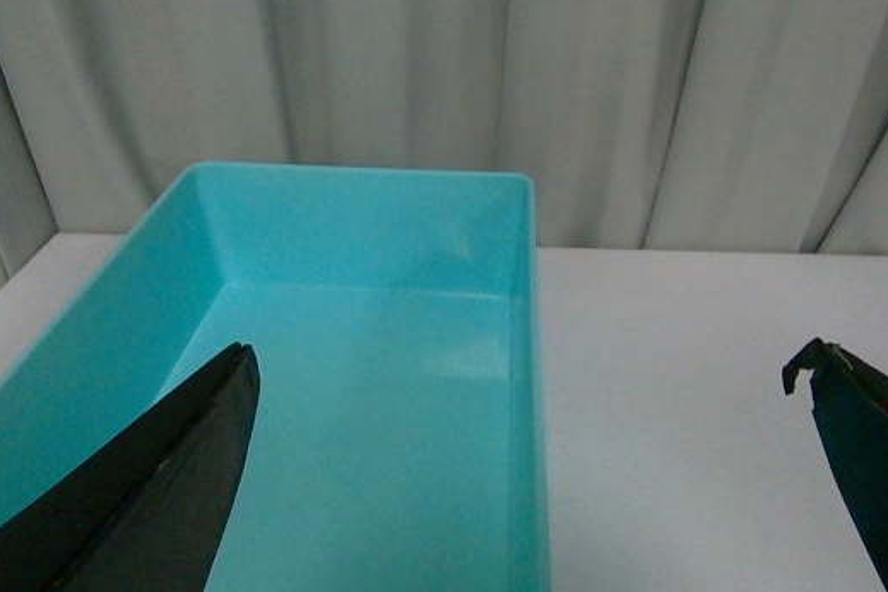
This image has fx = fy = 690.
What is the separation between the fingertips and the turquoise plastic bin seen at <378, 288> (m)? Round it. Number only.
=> 0.42
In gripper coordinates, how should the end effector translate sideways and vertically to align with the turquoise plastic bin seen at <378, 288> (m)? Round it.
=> left by 0.07 / down by 0.24
